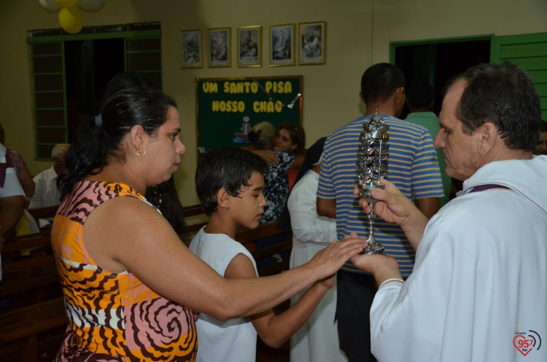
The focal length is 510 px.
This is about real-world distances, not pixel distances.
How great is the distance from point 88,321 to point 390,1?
536 cm

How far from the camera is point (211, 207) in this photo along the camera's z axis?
2.02 metres

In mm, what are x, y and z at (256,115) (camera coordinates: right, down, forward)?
(-237, -893, 6918)

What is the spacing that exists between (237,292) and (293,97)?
5.35 metres

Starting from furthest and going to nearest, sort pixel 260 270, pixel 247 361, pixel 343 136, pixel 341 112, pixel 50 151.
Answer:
1. pixel 50 151
2. pixel 341 112
3. pixel 260 270
4. pixel 343 136
5. pixel 247 361

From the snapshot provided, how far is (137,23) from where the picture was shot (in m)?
7.66

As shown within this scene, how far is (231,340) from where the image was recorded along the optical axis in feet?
6.25

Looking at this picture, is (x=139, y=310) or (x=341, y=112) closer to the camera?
(x=139, y=310)

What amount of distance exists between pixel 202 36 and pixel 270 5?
1.13 meters

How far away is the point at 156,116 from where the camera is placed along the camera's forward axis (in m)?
1.56

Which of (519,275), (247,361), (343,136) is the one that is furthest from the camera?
(343,136)

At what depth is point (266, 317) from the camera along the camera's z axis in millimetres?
1856

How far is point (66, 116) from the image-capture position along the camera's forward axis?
8.35 meters

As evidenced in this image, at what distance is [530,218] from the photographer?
4.32 feet

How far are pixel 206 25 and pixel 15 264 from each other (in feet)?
15.1

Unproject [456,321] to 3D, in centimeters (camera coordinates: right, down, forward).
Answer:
(46, 35, 127)

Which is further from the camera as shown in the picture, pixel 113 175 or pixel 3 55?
pixel 3 55

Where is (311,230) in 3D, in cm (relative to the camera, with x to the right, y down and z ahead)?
(26, 34, 346)

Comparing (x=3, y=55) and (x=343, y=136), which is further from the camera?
(x=3, y=55)

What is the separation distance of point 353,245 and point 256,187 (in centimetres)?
51

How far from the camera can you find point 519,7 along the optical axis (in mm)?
5125

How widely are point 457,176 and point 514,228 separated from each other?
0.30 m

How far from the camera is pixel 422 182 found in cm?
248
